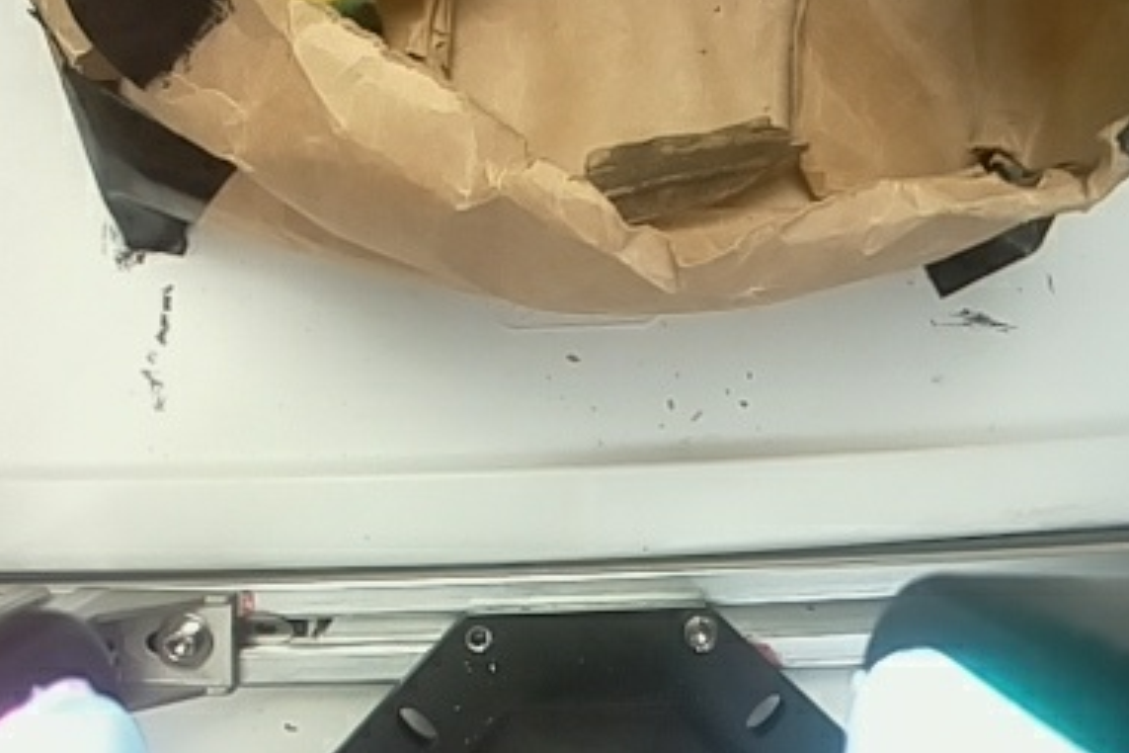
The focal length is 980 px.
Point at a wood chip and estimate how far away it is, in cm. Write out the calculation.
Pixel: (694, 173)
Edges: (688, 133), (702, 209)
Span in pixels = sqrt((702 - 688)^2 + (209 - 133)^2) = 77 px
True span ≈ 2.3 cm
Distance from the camera = focal length * true span / span in pixels = 980 * 2.3 / 77 = 29.3 cm
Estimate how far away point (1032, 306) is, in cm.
29.5
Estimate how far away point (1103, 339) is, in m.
0.295
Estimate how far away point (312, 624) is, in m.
0.290
